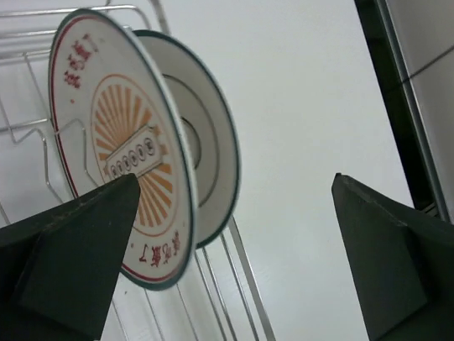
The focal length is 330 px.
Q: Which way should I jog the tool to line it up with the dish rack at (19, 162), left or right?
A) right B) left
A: B
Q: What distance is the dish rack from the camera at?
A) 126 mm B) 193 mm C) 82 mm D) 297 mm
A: D
